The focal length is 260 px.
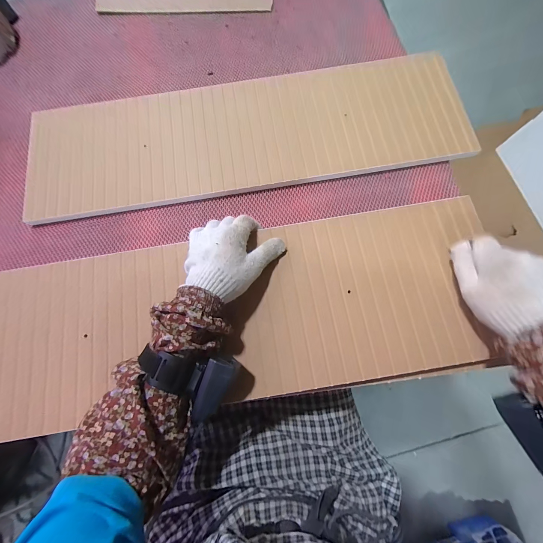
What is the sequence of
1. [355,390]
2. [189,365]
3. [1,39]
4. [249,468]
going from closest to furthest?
[189,365], [249,468], [1,39], [355,390]

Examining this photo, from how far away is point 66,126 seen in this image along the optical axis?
0.46m

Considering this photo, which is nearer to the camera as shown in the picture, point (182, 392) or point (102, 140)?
point (182, 392)

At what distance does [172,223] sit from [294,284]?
0.773 ft

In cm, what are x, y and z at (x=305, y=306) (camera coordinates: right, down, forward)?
(4.6, 4.8, 35.0)

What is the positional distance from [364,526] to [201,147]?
64.9 centimetres

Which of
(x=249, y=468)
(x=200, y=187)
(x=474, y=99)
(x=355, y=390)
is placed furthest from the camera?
(x=474, y=99)

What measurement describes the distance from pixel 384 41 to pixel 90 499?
811mm

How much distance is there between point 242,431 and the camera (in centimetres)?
42.1

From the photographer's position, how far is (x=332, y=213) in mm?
439

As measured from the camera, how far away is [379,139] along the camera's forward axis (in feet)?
1.46

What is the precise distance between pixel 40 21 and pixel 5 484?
1.38 metres

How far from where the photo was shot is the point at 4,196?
524mm

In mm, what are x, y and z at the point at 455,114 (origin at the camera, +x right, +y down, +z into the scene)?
(319, -271, 444)

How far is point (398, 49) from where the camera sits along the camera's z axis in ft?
1.66

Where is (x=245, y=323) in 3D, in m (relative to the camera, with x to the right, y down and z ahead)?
(-0.035, 0.070, 0.345)

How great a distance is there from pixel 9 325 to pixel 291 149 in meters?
0.50

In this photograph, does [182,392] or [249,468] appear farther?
[249,468]

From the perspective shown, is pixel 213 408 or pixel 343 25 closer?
pixel 213 408

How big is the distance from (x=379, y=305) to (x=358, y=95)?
40.1 cm

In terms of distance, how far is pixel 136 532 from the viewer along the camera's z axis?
228 millimetres

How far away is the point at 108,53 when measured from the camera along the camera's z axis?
52.4cm

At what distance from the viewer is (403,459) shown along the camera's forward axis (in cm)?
94.9
